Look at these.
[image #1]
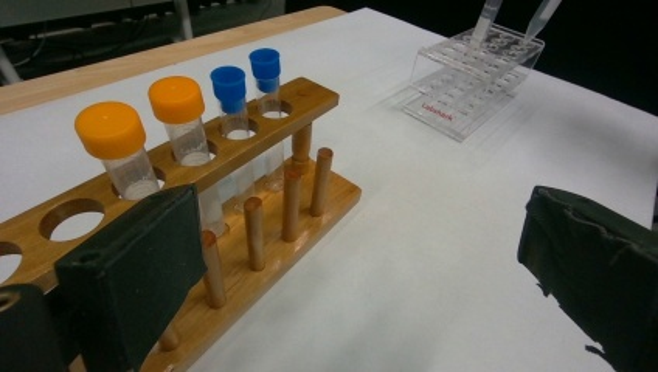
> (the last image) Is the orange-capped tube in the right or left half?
left
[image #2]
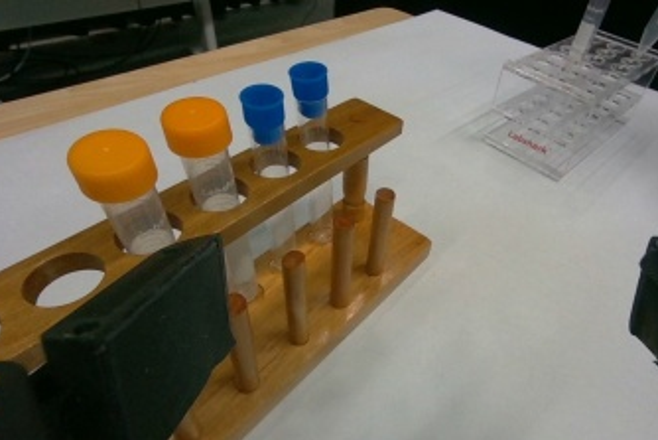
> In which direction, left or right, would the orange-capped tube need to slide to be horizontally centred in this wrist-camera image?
right
